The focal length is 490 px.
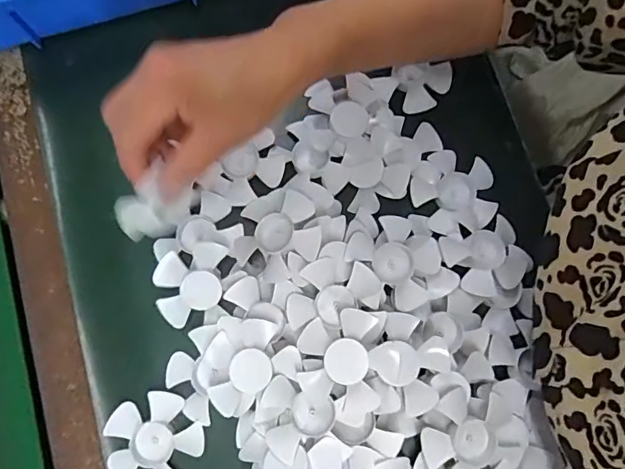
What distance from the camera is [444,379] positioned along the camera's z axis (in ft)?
1.169

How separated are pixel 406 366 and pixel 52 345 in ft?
0.901

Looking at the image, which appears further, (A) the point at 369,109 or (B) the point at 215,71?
(A) the point at 369,109

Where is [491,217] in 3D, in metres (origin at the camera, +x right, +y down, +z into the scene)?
(0.149, -0.015, 0.406)

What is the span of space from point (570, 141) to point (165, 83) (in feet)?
2.888

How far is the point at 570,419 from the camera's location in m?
0.292

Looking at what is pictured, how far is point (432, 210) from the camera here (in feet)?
1.347

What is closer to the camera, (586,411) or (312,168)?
(586,411)

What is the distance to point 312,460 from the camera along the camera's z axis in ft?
1.095

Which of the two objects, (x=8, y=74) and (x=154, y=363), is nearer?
(x=154, y=363)

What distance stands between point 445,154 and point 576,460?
0.791ft

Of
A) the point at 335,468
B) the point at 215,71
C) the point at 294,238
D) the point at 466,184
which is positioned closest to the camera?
the point at 215,71

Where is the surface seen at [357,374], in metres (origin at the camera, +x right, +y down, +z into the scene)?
(0.032, 0.098, 0.344)

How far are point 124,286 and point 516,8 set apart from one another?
35.9 cm

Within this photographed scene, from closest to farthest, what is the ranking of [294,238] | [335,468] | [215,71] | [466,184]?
[215,71]
[335,468]
[294,238]
[466,184]

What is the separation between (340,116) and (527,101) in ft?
2.158

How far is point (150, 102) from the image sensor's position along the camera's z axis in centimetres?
27.0

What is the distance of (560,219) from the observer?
305mm

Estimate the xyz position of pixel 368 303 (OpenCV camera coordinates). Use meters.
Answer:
(0.042, 0.053, 0.371)

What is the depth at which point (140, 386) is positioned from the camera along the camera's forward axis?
1.244 feet

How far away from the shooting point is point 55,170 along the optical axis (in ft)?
1.334

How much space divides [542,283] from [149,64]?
27.7 cm

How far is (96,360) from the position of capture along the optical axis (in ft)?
1.244
